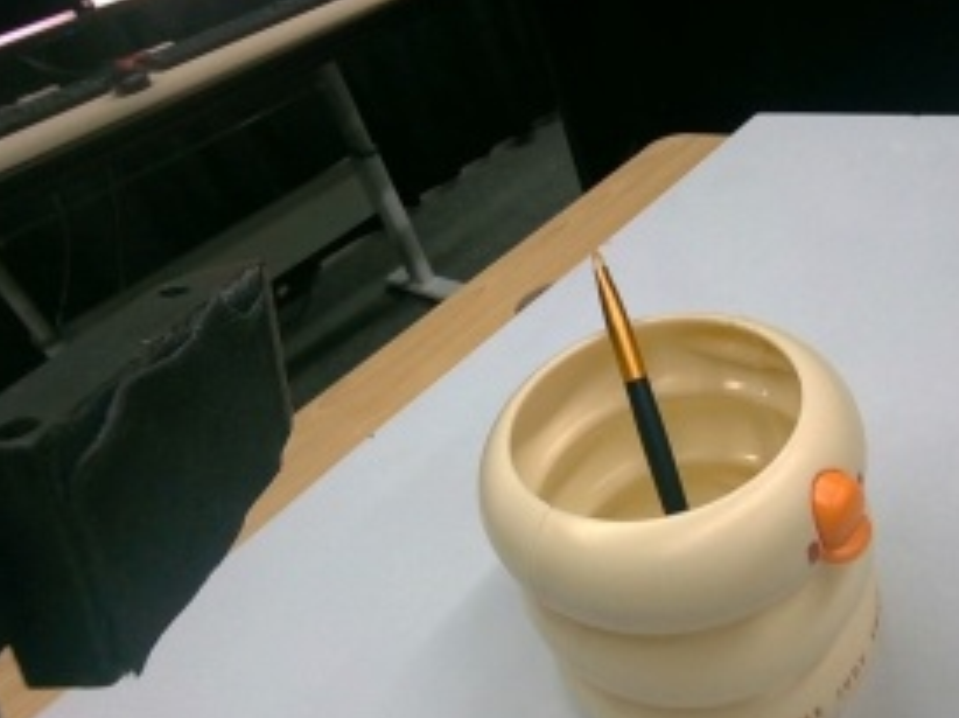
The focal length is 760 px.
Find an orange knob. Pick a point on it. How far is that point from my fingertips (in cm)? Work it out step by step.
Where the fingertips would meet: pixel (659, 339), depth ≈ 11.2 cm
Orange knob: pixel (841, 520), depth ≈ 16.8 cm
Ahead = object depth - fingertip depth = 16.8 - 11.2 = 5.6 cm
Right of the fingertips ≈ 4.6 cm
Down from the fingertips ≈ 4.1 cm
Distance = √(ahead² + right² + down²) = √(5.6² + 4.6² + 4.1²) = 8.3 cm
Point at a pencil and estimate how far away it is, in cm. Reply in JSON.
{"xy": [621, 330], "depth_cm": 22.0}
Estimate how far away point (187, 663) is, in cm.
30.3
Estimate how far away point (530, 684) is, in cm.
25.6
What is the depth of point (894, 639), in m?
0.23
